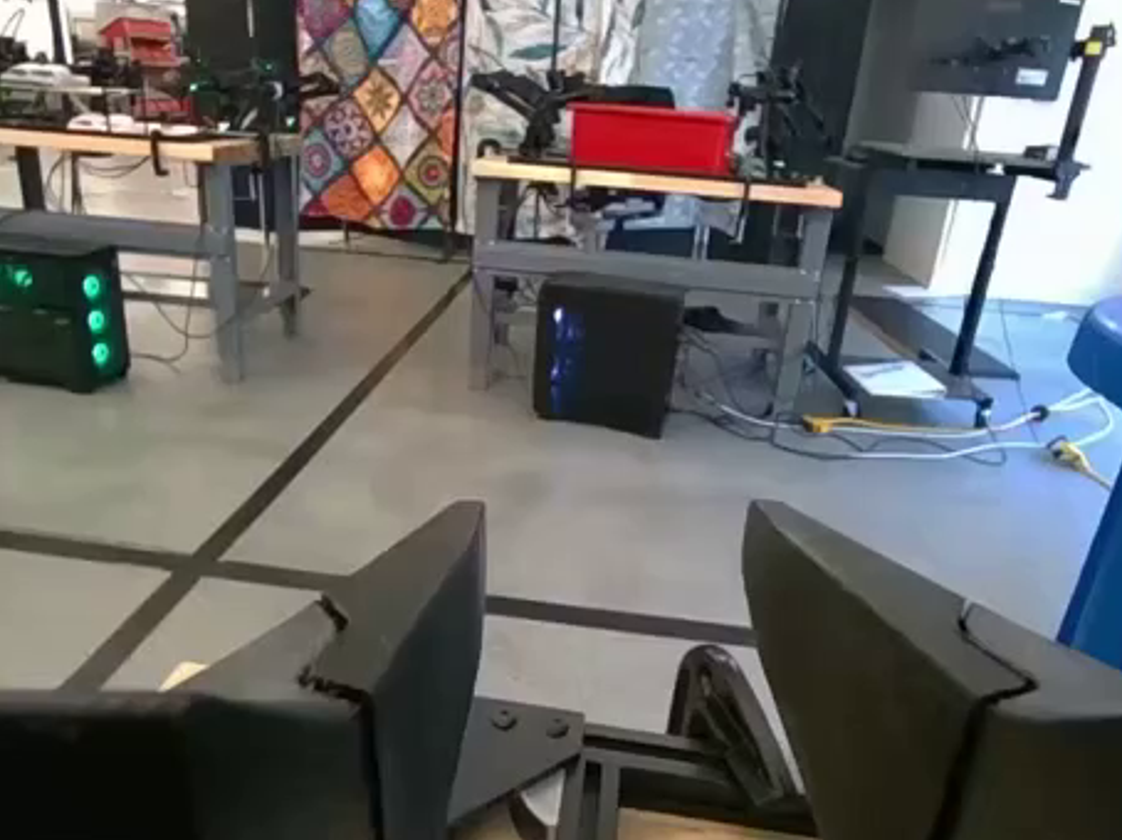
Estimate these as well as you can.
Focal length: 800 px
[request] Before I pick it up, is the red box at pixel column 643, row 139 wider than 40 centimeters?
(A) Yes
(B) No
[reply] (B)
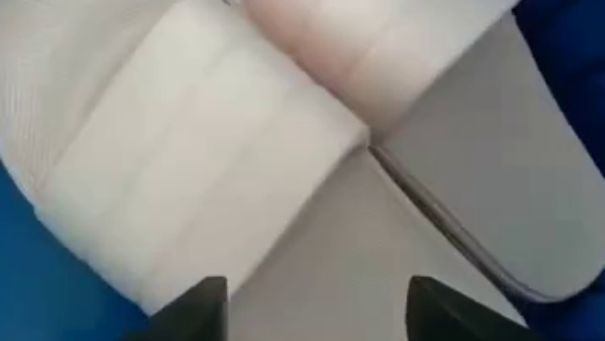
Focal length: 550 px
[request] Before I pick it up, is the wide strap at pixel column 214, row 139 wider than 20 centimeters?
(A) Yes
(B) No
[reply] (B)
